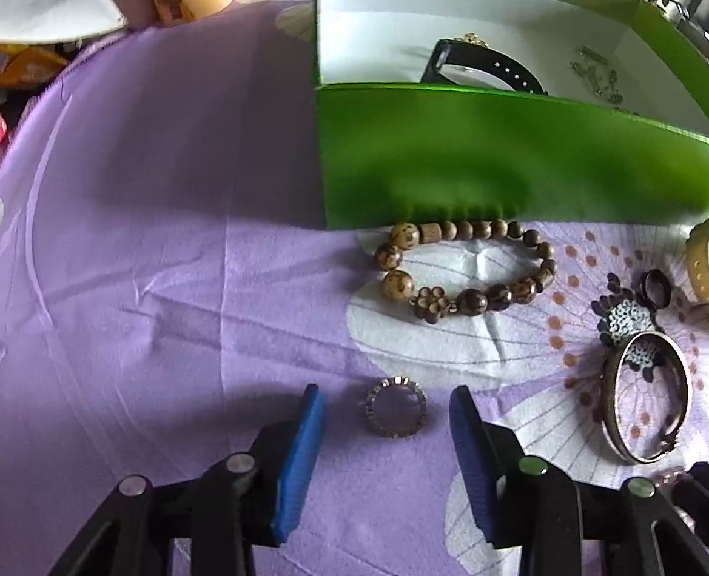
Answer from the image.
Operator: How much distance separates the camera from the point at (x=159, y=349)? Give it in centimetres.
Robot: Somewhere near 13.2 centimetres.
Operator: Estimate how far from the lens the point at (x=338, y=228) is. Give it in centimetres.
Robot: It's about 15.2 centimetres away.
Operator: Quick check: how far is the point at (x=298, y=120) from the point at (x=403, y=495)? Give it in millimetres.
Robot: 178 millimetres
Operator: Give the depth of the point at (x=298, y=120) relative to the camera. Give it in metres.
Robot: The camera is 0.179 metres from the point at (x=298, y=120).
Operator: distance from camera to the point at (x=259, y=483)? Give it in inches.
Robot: 2.9 inches, roughly.
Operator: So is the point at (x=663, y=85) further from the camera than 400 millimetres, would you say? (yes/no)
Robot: no
